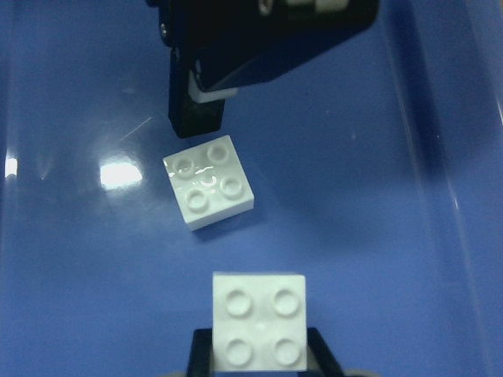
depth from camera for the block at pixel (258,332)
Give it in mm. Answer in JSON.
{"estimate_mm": 133}
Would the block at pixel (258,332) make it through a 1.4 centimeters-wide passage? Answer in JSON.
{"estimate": false}
